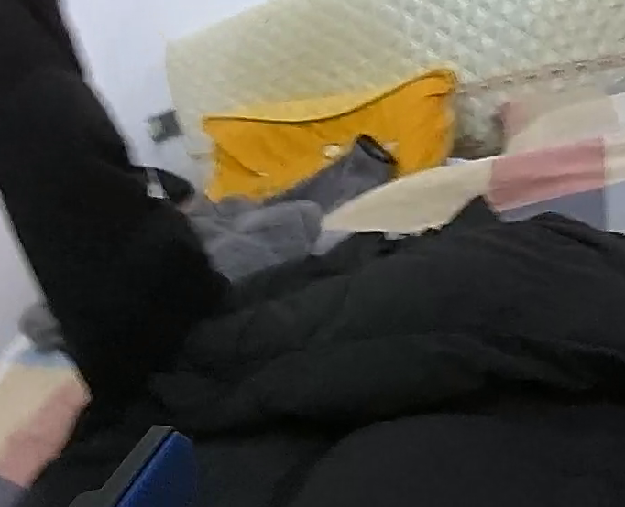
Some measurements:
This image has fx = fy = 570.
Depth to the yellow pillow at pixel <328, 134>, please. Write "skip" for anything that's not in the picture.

roughly 123.4 centimetres

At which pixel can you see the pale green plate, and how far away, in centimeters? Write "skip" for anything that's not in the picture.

skip

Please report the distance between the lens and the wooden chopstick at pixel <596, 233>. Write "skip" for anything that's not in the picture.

skip

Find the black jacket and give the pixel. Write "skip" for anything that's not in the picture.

<428, 352>

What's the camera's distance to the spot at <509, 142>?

roughly 101.8 centimetres

